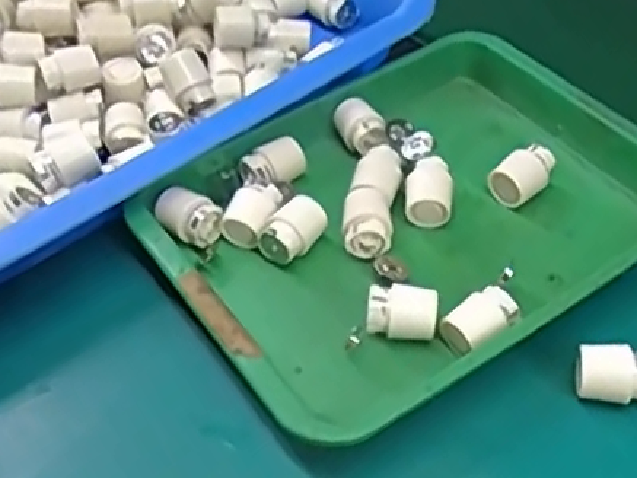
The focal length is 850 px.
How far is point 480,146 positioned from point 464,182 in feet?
0.10

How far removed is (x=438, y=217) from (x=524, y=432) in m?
0.10

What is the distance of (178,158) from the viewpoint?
1.224ft

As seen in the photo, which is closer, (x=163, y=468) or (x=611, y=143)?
(x=163, y=468)

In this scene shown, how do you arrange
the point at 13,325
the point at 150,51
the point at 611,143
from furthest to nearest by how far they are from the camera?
the point at 150,51
the point at 611,143
the point at 13,325

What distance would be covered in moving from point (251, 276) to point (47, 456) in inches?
4.33

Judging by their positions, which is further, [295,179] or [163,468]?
[295,179]

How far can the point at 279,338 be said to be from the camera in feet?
1.13

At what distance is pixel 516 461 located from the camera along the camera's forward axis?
0.980 feet

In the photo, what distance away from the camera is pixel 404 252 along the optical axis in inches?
14.34

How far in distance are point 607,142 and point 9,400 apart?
0.28 m

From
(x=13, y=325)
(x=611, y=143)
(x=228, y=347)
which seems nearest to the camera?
(x=228, y=347)

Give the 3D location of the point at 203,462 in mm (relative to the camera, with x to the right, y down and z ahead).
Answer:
(-43, 84, 318)

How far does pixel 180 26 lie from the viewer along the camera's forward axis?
0.46 meters

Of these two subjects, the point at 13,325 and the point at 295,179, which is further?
the point at 295,179

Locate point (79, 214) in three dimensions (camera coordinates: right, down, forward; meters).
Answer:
(-0.098, -0.010, 0.351)

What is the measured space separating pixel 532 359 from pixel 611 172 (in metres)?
0.12

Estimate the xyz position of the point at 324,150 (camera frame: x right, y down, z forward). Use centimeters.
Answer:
(0.3, -4.3, 41.2)

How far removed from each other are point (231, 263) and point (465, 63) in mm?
173

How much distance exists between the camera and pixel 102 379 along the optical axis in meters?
0.34

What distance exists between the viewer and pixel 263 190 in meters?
0.38

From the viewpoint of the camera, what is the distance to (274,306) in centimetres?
35.7

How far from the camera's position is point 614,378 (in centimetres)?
30.5
